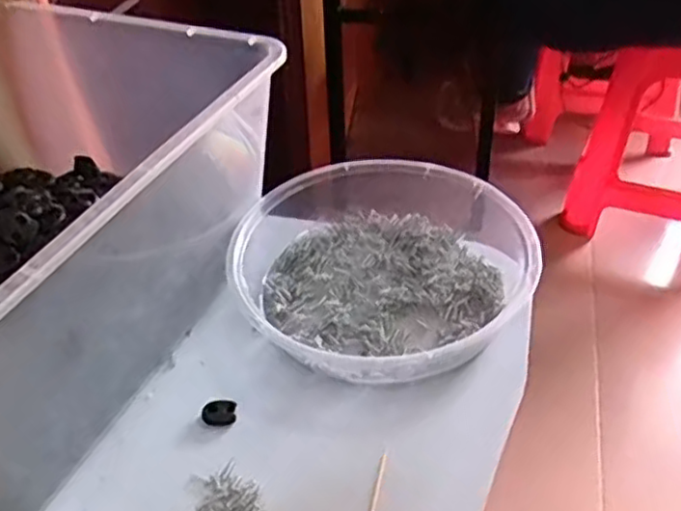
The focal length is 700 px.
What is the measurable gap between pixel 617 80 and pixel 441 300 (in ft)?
4.277

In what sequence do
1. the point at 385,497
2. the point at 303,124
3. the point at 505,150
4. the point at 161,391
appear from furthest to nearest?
the point at 505,150
the point at 303,124
the point at 161,391
the point at 385,497

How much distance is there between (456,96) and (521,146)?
17.35 inches

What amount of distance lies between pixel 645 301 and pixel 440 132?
707 mm

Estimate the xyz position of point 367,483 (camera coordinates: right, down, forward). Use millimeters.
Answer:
(13, 114, 349)

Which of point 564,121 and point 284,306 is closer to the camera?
point 284,306

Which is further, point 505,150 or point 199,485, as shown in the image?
point 505,150

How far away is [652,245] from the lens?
68.80 inches

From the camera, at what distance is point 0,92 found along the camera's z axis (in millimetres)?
547

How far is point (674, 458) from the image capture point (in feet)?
5.979

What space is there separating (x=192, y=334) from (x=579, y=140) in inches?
74.41

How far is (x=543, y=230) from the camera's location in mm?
1834

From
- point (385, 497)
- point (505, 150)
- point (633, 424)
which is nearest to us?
point (385, 497)

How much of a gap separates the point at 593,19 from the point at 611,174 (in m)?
0.371

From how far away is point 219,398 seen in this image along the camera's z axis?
39.4 cm

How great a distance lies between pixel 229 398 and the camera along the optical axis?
0.393 metres

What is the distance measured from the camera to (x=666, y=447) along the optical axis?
183.5 centimetres

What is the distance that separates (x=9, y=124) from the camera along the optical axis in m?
0.563

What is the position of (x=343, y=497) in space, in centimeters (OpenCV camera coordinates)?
(0.2, 11.9, 34.5)

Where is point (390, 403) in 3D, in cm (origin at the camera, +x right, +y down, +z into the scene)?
(2.7, 8.1, 38.3)

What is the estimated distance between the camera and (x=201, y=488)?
351 mm

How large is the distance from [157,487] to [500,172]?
6.791ft
